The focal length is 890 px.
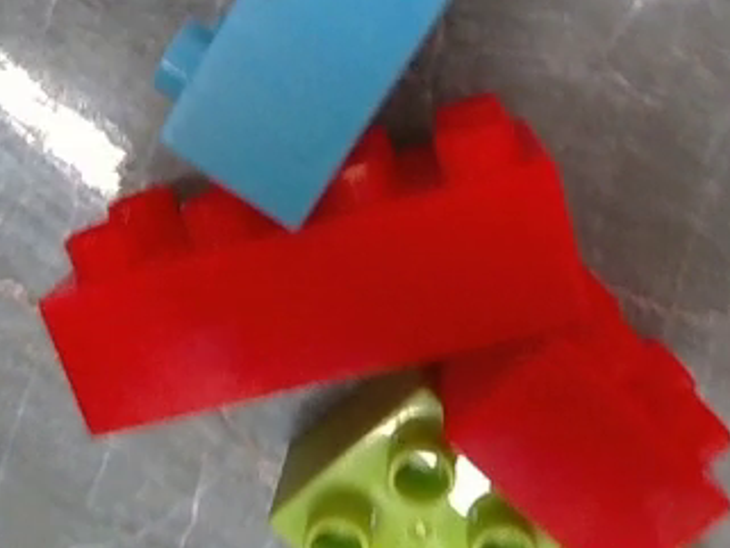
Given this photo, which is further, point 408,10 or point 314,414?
point 314,414

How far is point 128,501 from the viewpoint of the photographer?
0.152 meters

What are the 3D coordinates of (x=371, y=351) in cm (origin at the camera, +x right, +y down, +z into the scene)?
(0.1, 0.9, 10.6)

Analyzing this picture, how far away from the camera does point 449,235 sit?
0.101m

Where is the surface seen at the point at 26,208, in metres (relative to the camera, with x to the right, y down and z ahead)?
(-0.052, -0.010, 0.136)

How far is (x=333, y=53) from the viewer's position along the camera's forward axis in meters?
0.095

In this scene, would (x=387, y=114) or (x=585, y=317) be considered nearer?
(x=585, y=317)

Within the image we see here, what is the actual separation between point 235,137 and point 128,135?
0.130 feet

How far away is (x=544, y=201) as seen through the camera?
0.099 m

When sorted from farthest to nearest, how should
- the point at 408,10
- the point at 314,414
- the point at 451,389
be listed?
the point at 314,414
the point at 451,389
the point at 408,10

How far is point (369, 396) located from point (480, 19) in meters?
0.057

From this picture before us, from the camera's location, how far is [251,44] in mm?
95

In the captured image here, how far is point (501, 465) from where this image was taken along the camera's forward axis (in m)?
0.110

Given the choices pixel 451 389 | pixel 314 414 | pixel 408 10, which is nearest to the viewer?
pixel 408 10

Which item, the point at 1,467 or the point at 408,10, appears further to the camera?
the point at 1,467

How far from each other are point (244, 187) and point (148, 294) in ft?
0.060

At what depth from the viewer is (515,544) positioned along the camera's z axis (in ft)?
0.422

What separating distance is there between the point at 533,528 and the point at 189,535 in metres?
0.061

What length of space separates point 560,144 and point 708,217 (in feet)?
0.080

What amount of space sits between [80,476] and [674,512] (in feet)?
0.311

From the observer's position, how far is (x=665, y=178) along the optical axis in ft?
0.420

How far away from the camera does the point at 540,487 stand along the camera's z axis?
0.364 ft

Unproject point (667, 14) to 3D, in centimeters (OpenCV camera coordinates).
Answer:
(4.2, -3.6, 12.0)
